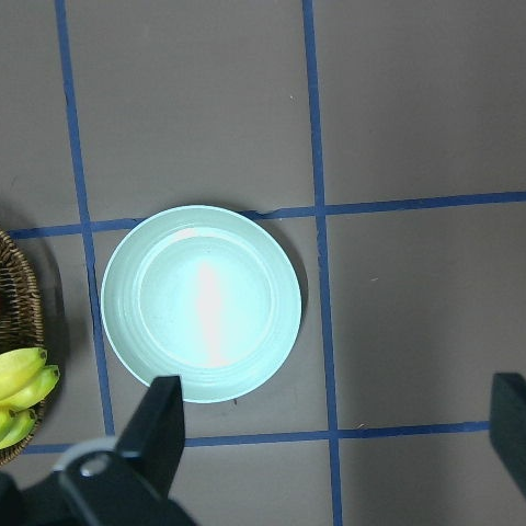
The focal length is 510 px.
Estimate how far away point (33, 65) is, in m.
0.50
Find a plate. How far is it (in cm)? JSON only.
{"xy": [201, 290], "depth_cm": 51.9}
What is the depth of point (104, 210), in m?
0.52
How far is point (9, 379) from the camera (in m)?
0.44
